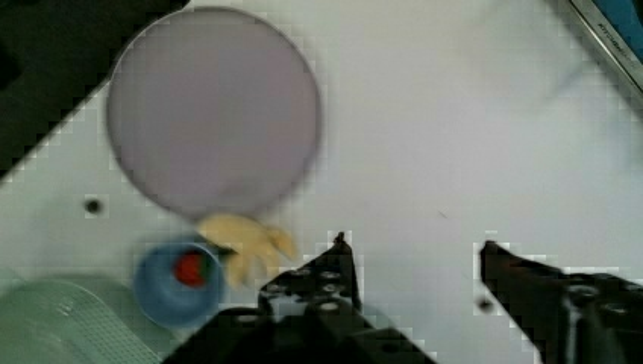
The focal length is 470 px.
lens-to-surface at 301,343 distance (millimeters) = 104
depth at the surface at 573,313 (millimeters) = 118
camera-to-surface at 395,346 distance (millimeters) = 85
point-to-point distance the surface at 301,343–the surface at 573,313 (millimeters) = 69
